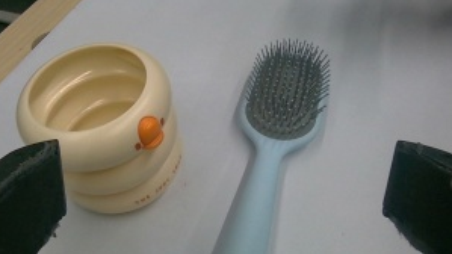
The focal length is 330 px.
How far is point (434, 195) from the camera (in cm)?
7.2
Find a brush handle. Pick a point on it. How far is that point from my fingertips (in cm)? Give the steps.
Where the fingertips would meet: pixel (222, 151), depth ≈ 11.4 cm
Brush handle: pixel (245, 242), depth ≈ 21.6 cm
Ahead = object depth − fingertip depth = 21.6 − 11.4 = 10.2 cm
Right of the fingertips ≈ 2.4 cm
Down from the fingertips ≈ 6.7 cm
Straight-line distance = √(ahead² + right² + down²) = √(10.2² + 2.4² + 6.7²) = 12.4 cm
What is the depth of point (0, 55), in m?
0.43
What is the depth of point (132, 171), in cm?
22.0
